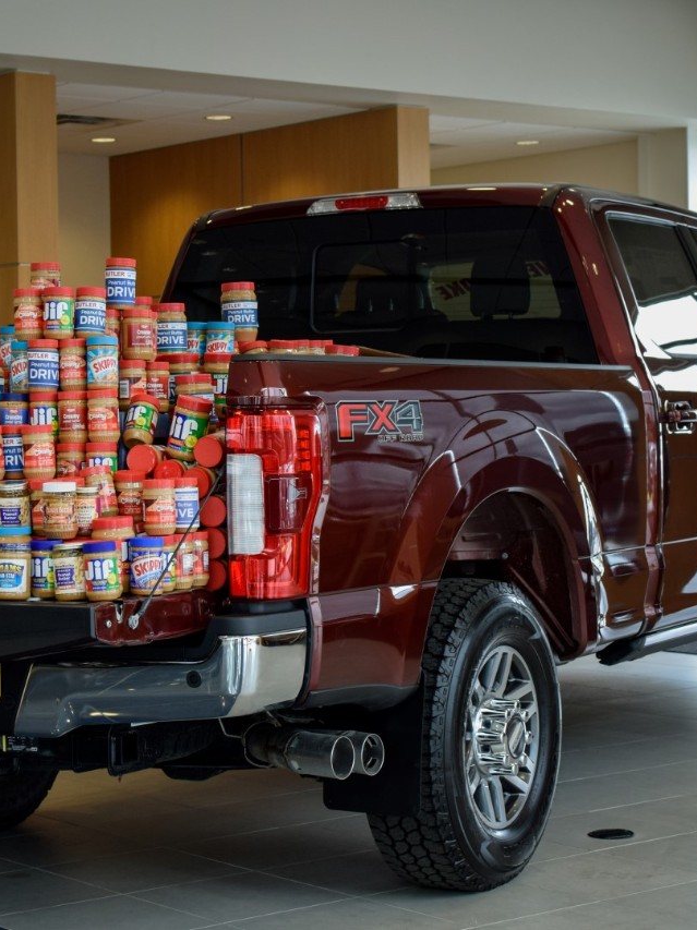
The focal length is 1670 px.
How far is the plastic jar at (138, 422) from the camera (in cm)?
373.4
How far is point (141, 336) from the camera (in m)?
3.924
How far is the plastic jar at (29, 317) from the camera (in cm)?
381.1
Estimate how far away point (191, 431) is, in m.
3.725
